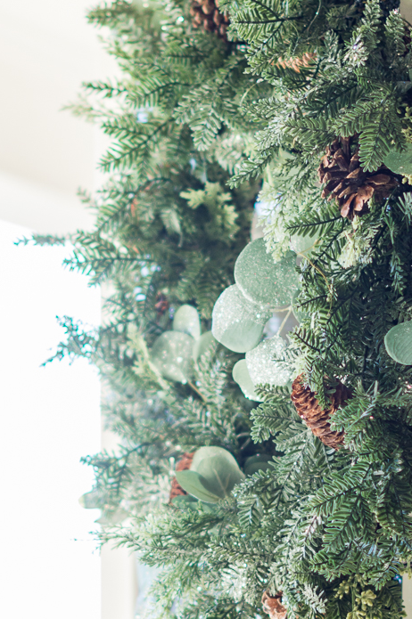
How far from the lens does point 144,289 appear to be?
3.38 feet

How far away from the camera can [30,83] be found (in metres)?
2.52

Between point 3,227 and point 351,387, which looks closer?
point 351,387

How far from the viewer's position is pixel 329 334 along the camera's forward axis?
0.78 metres

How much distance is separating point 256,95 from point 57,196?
66.5 inches

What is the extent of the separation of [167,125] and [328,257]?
0.26 metres

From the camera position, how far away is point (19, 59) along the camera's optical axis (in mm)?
2488

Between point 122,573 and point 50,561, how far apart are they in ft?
12.5

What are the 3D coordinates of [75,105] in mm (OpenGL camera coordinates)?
(-110, 171, -1056)

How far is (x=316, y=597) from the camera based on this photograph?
774 millimetres

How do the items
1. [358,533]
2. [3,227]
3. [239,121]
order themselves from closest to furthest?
[358,533]
[239,121]
[3,227]

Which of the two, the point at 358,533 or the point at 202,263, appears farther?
the point at 202,263

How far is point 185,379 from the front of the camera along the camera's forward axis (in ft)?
3.22

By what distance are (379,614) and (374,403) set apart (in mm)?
143

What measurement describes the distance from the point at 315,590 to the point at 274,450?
0.56 feet

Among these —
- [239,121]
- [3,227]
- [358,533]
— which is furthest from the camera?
[3,227]

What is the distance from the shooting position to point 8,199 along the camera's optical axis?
2.52 m

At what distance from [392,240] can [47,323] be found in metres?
0.35

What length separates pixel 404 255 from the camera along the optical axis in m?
0.80

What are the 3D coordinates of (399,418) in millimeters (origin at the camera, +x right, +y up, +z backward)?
(122, -69, -784)

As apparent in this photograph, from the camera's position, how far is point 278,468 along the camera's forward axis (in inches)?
32.8

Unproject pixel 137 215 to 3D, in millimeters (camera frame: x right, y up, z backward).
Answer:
(-56, 76, -1024)

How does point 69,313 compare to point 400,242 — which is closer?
point 400,242
